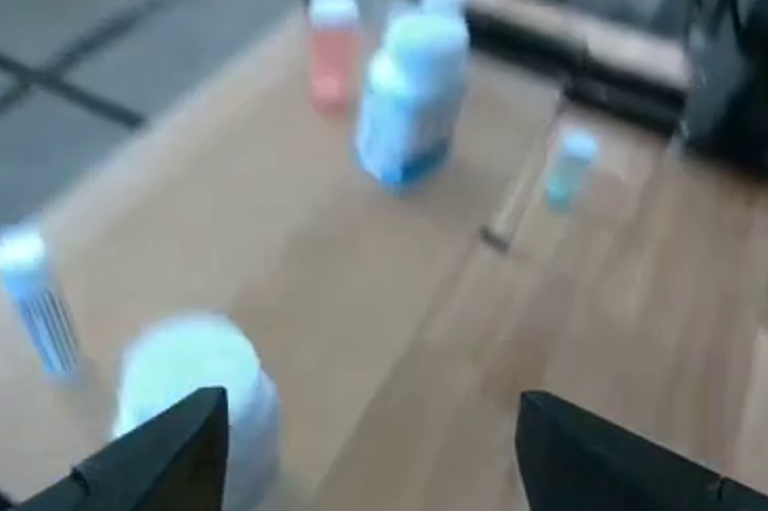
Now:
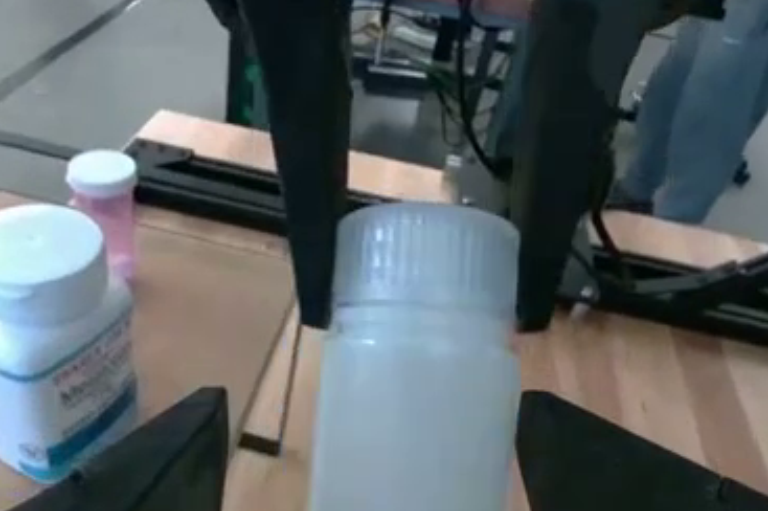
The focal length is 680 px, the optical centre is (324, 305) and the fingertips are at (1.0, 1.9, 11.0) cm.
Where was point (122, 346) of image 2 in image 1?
[456, 108]
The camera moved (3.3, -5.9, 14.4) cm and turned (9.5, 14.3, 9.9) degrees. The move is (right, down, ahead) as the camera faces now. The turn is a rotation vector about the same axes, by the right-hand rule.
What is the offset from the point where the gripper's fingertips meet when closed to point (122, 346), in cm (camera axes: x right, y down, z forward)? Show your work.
In image 1: (456, 108)
Lens distortion: small
Without the rotation = (456, 108) rotated by (-9.5, -14.3, -9.9) degrees = (259, 223)
Disparity in x = 259 − 122 = 137 px
Pixels from centre = 259 − 324 = -65 px
Depth = (focal length × move right − pixels from centre × move ahead) ÷ disparity = (680 × 3.3 − (-65) × 14.4) ÷ 137 = (2244 − (-936)) ÷ 137 = 3180 ÷ 137 = 23.2 cm
Right of the camera = (x − centre x) × depth ÷ focal length = (122 − 324) × 23.2 ÷ 680 = -6.9 cm
Down from the camera = (y − centre y) × depth ÷ focal length = (346 − 305) × 23.2 ÷ 680 = 1.4 cm
Offset = (right, down, depth) − fingertips = (-6.9, 1.4, 23.2) − (1.0, 1.9, 11.0) = (-7.9, -0.5, 12.2) cm
Would the fingertips close on that exact spot? no
